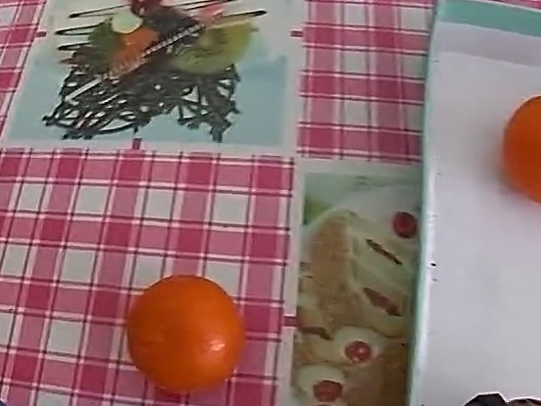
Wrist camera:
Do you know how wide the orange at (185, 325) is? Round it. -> around 3 cm
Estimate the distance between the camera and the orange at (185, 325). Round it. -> around 17 cm
